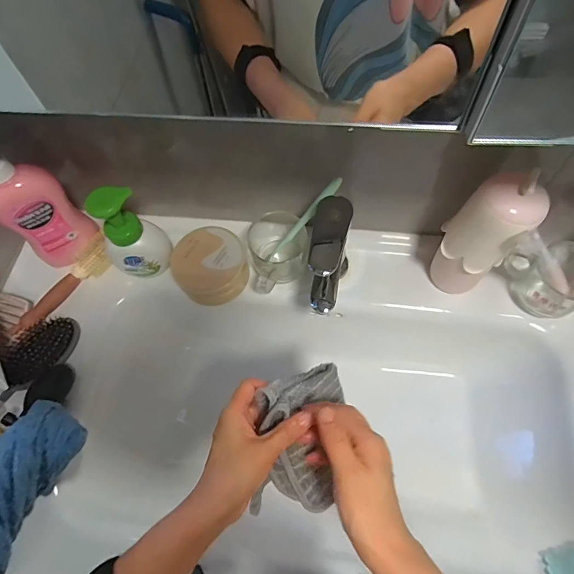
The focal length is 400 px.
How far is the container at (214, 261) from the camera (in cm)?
58.5
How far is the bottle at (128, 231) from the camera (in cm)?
54.6
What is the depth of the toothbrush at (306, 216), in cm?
52.6
